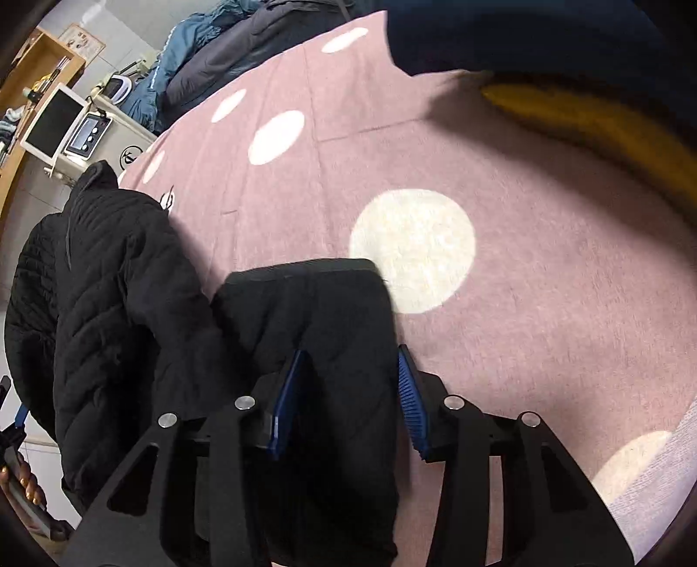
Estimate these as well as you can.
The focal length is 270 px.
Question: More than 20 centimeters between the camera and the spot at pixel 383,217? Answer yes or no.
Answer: no

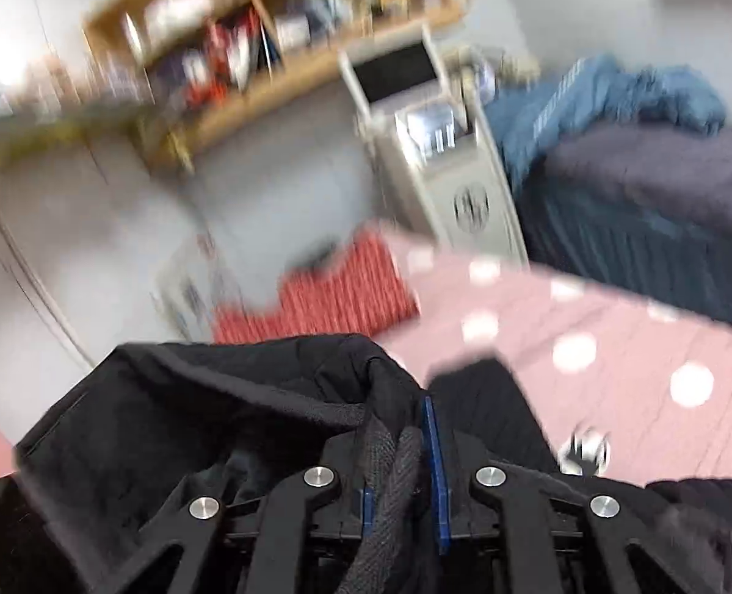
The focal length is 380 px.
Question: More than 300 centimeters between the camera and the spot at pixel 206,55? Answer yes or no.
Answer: no

